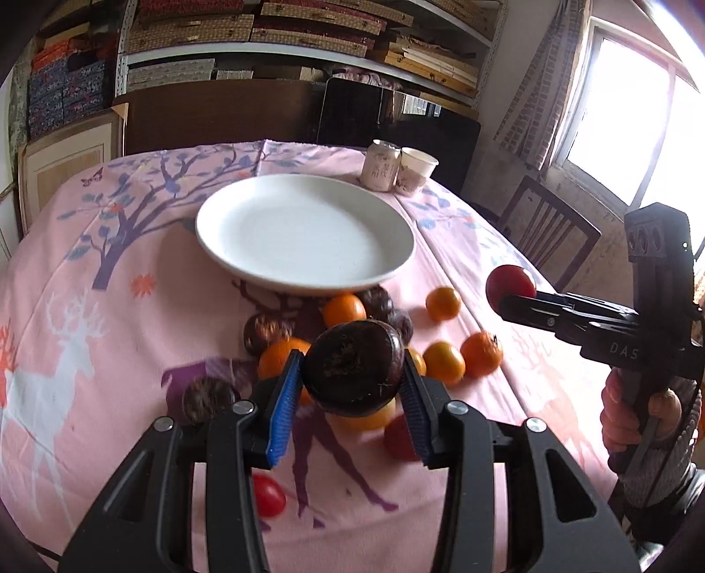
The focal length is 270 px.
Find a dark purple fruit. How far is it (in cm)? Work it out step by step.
Pixel: (353, 368)
Edge pixels: (352, 321), (352, 417)
Size in pixels = 417 - 321 = 96 px
Physical size ≈ 3.9 cm
Depth = focal length × physical size / size in pixels = 270 × 3.9 / 96 = 11.0 cm
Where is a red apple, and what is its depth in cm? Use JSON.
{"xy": [510, 282], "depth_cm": 16.8}
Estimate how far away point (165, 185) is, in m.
0.35
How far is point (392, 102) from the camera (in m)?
1.03
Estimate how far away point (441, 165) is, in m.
1.36
